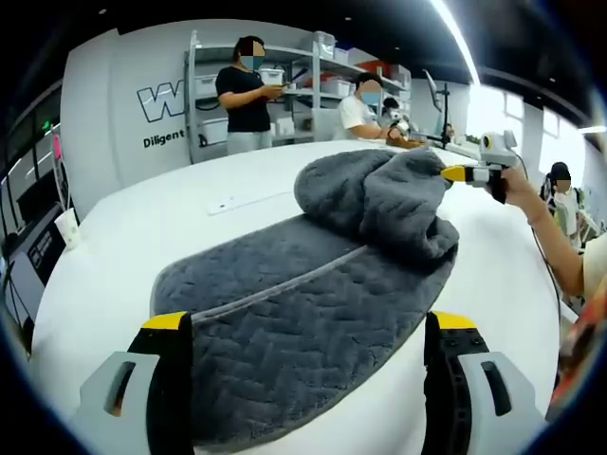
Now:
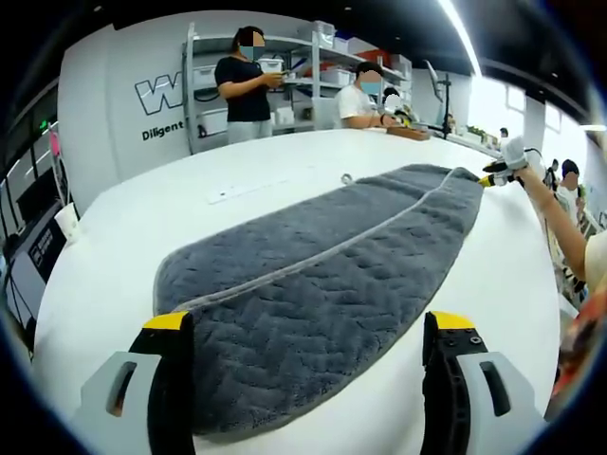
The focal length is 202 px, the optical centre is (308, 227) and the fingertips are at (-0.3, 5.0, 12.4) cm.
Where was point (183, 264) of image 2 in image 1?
[180, 278]
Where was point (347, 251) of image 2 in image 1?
[343, 267]
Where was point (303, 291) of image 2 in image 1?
[298, 307]
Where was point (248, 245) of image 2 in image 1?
[245, 260]
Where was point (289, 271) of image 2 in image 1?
[284, 287]
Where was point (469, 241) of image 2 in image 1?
[466, 251]
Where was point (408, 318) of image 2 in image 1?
[403, 333]
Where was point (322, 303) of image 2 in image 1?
[318, 319]
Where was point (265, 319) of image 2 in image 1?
[260, 335]
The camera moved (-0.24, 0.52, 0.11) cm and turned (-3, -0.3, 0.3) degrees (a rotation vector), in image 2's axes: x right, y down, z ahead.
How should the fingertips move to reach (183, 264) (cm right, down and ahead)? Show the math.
Same point in image 1: (180, 278)
Lens distortion: too large to triangulate
Depth ≈ 19.4 cm
Right of the camera ≈ -14.1 cm
Down from the camera ≈ 4.3 cm
From the fingertips = (right, down, depth) - fingertips = (-14.1, 4.3, 19.4) - (-0.3, 5.0, 12.4) = (-13.8, -0.7, 7.0) cm
If I closed now, would that point be between the fingertips? no
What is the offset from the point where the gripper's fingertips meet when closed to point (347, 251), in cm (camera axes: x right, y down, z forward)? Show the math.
Same point in image 1: (343, 267)
Lens distortion: small
Without the rotation = (343, 267) rotated by (3, 0.3, -0.3) degrees = (344, 256)
Parallax in y = 256 - 251 = 5 px, too small to triangulate
Depth ≈ 21.0 cm
Right of the camera ≈ 4.2 cm
Down from the camera ≈ 2.6 cm
From the fingertips = (right, down, depth) - fingertips = (4.2, 2.6, 21.0) - (-0.3, 5.0, 12.4) = (4.5, -2.4, 8.6) cm
If I closed now, would that point be between the fingertips? no
